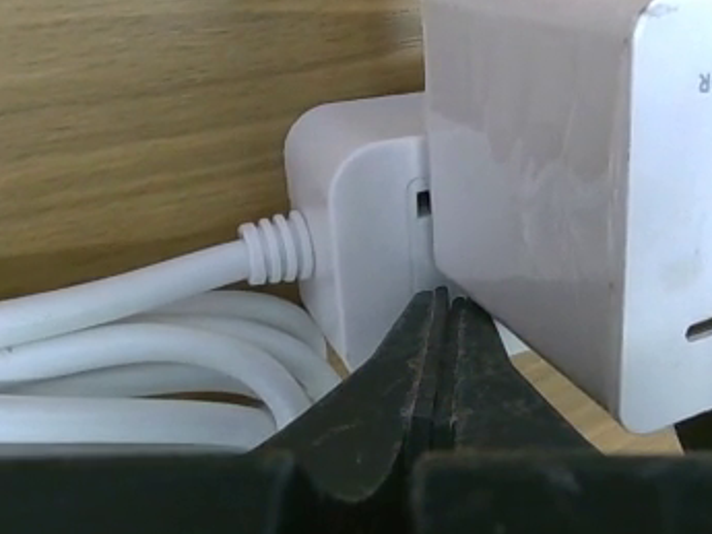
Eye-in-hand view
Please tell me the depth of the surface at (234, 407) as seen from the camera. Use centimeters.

16.0cm

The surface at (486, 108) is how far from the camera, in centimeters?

10.7cm

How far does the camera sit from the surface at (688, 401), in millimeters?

99mm

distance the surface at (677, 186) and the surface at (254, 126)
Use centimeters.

9.4cm

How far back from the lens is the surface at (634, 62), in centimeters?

7.8cm

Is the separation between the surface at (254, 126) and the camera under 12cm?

no

